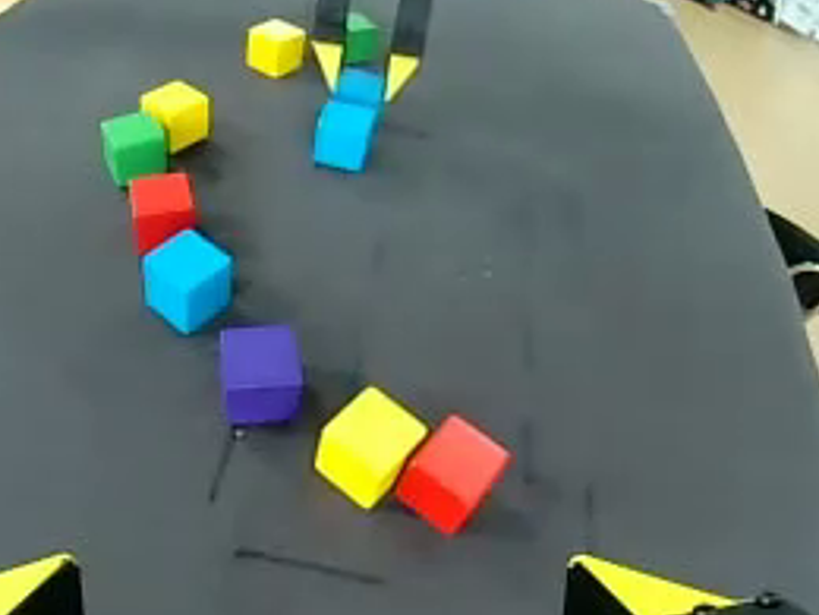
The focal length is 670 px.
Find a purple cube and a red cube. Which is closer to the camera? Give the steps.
Purple cube: at (259, 354), depth ≈ 26.7 cm
Red cube: at (442, 484), depth ≈ 24.2 cm
Compare the depths: 24.2 < 26.7
Answer: red cube
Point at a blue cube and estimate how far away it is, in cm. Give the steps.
Location: (184, 269)
Edges: (157, 250), (219, 313)
Span in pixels = √((219 − 157)² + (313 − 250)²) = 88 px
Actual span ≈ 4.1 cm
Depth = focal length × actual span ÷ span in pixels = 670 × 4.1 ÷ 88 = 31.2 cm
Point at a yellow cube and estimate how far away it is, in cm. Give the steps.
Location: (366, 443)
Edges: (335, 487), (398, 404)
Span in pixels = √((398 − 335)² + (487 − 404)²) = 104 px
Actual span ≈ 4.2 cm
Depth = focal length × actual span ÷ span in pixels = 670 × 4.2 ÷ 104 = 27.1 cm
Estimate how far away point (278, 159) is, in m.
0.398
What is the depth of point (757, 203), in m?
0.461
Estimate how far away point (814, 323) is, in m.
1.565
